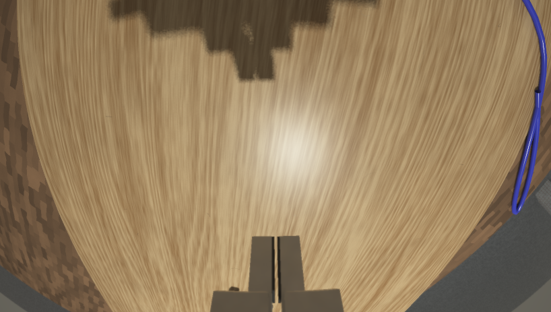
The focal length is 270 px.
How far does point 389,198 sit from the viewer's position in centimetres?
19.2

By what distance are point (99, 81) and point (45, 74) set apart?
5.3cm

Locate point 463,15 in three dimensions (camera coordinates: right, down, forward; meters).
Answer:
(0.118, -0.088, 0.122)

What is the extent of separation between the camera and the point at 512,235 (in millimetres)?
1305

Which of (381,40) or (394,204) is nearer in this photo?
(381,40)

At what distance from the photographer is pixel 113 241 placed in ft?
0.713

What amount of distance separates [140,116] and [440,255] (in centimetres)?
30.6

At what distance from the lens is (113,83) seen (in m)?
0.143

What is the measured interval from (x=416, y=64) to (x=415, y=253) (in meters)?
0.185

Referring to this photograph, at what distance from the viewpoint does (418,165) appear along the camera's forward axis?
0.580 ft

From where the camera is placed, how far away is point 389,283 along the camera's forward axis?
0.255 metres

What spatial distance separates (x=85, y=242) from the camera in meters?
0.221

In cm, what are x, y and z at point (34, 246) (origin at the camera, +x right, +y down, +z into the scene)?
(-32.4, 12.2, 23.8)

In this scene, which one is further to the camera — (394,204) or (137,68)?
(394,204)

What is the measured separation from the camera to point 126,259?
231mm

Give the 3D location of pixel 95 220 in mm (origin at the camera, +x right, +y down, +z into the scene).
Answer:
(-167, 59, 203)

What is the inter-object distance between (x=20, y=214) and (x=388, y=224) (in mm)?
398

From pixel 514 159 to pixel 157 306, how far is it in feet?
1.411

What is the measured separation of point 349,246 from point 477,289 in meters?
2.477

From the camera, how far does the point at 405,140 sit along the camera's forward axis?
0.166m
